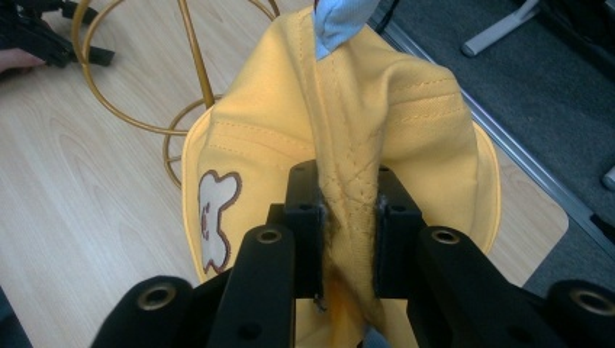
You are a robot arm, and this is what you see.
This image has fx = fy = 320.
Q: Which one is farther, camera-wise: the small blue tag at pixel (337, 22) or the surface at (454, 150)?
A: the surface at (454, 150)
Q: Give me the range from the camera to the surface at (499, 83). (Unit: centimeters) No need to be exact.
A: roughly 132 cm
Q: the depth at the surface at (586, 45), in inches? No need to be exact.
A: roughly 58 in
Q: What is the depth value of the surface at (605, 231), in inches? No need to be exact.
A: roughly 45 in
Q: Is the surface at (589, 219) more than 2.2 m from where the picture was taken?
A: no
